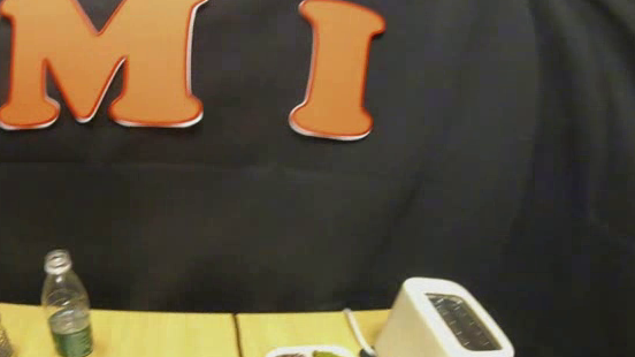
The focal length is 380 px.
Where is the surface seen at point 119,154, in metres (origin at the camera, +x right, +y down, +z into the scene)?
(-0.307, -0.053, 0.523)

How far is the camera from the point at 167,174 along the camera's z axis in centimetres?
56.5

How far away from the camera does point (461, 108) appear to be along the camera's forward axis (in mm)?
718

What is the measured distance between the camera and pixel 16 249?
0.504 m

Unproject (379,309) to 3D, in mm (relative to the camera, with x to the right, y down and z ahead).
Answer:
(160, 329, 810)

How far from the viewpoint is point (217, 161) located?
588mm

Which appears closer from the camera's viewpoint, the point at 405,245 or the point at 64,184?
the point at 64,184

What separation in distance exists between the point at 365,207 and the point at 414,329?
0.280 m

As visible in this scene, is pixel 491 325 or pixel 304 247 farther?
pixel 304 247

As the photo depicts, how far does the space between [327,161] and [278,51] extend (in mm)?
228

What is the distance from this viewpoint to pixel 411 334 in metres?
0.514

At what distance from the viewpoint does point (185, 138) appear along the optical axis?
554mm

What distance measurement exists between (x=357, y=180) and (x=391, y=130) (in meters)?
0.125

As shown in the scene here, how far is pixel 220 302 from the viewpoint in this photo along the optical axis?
684 millimetres

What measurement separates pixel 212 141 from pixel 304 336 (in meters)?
0.436

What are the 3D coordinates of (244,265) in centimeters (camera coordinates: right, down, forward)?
(-13.7, 18.7, 67.3)

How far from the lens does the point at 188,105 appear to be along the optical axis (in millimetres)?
540

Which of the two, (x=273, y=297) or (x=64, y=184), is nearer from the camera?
(x=64, y=184)

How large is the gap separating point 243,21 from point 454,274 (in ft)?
2.491

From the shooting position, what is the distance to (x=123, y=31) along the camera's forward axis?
45.8 centimetres

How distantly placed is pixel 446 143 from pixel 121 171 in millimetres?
617
